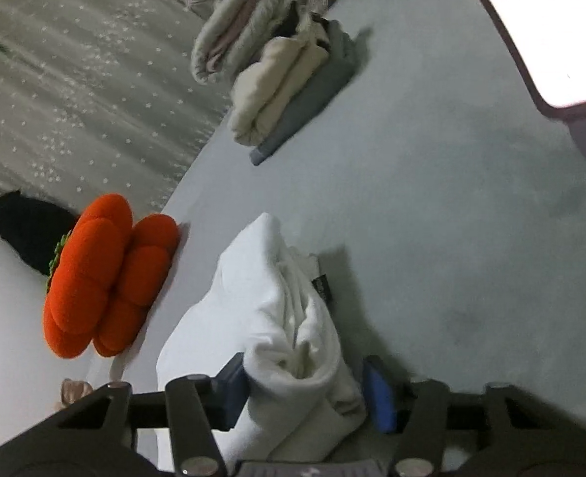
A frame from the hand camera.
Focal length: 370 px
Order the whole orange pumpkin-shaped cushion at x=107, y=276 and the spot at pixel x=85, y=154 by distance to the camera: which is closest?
whole orange pumpkin-shaped cushion at x=107, y=276
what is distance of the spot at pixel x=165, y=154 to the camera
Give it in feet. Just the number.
6.9
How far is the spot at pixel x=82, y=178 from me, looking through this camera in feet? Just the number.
6.7
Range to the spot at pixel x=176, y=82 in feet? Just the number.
6.4
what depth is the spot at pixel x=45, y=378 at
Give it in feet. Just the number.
5.0
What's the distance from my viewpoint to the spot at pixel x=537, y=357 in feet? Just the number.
0.3
